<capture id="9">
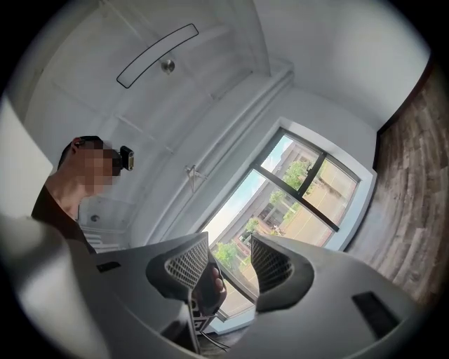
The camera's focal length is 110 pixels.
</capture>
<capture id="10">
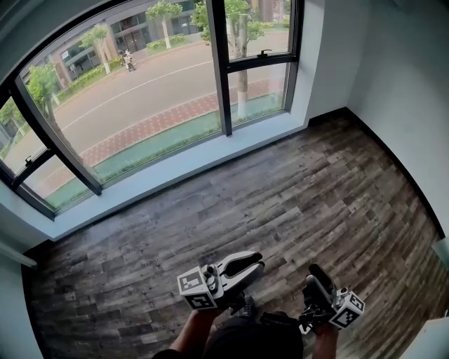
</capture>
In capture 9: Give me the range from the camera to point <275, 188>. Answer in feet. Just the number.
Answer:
4.8
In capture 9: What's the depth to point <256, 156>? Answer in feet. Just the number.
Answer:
5.1
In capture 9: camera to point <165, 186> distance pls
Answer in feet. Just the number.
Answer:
5.5
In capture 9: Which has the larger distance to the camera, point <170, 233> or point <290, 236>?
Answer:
point <170, 233>
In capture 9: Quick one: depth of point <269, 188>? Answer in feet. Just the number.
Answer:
4.9
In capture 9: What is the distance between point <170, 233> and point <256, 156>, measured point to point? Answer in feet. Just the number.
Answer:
6.1
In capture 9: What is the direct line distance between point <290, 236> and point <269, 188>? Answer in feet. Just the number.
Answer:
2.5
